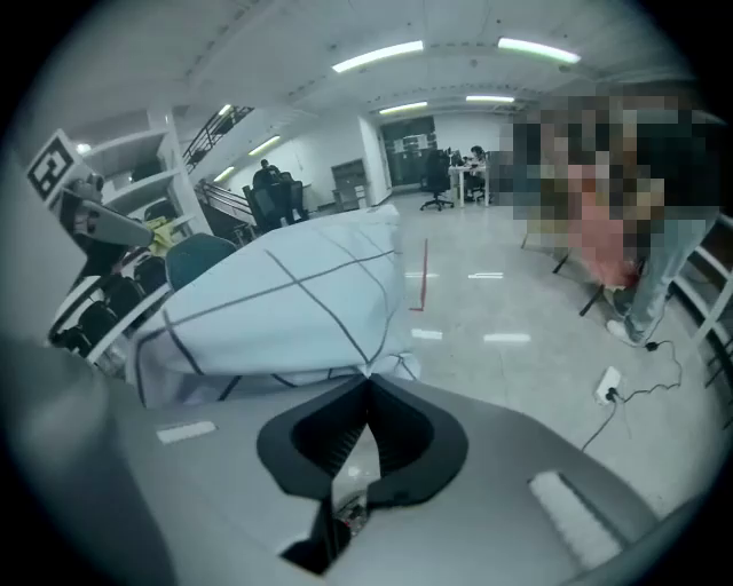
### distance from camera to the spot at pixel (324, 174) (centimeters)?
385.2 cm

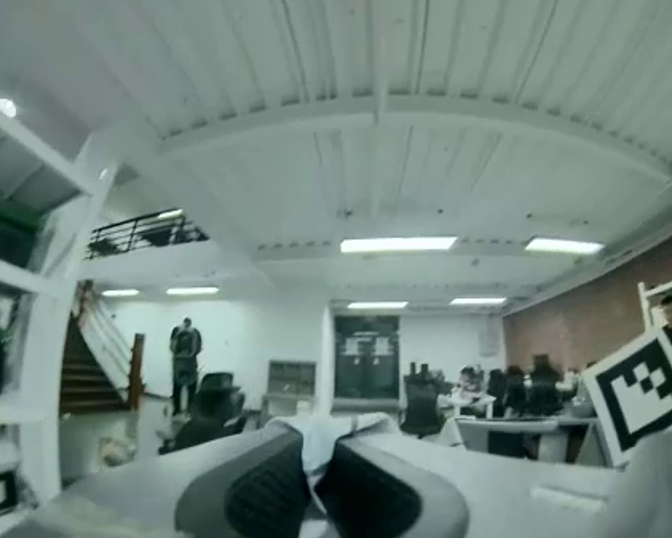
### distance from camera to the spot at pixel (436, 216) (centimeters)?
264.8 cm

